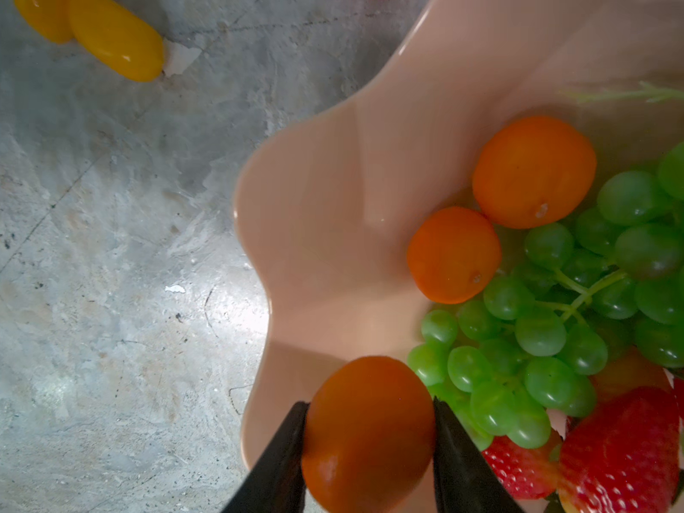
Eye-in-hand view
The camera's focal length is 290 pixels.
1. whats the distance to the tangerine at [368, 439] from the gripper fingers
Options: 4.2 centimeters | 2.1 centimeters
2.1 centimeters
